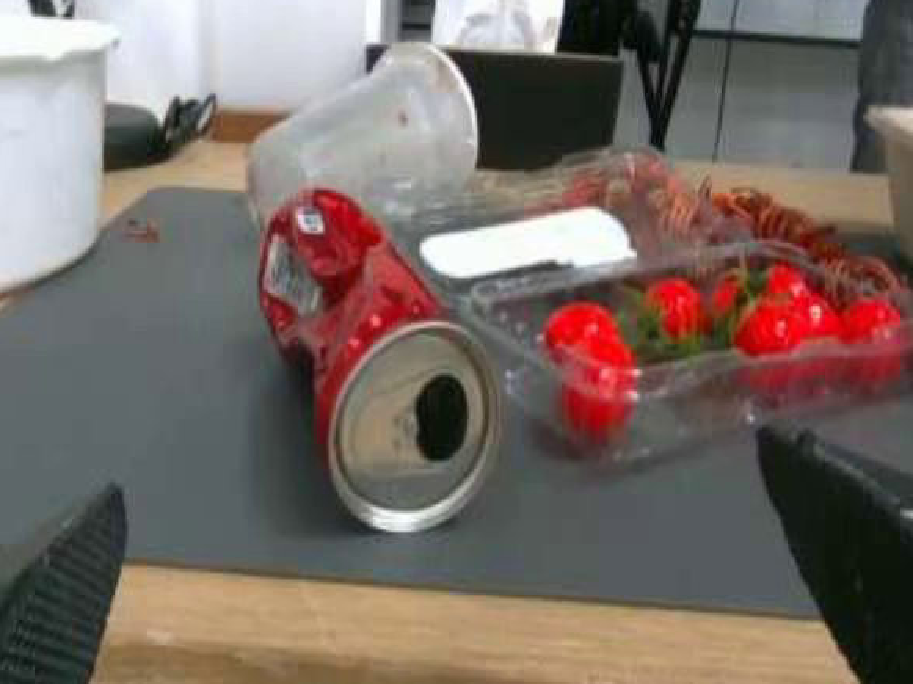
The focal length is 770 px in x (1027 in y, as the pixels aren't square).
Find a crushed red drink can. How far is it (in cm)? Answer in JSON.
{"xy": [402, 377], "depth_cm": 22.1}
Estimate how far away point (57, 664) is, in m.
0.094
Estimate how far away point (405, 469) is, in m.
0.233
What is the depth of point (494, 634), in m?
0.204
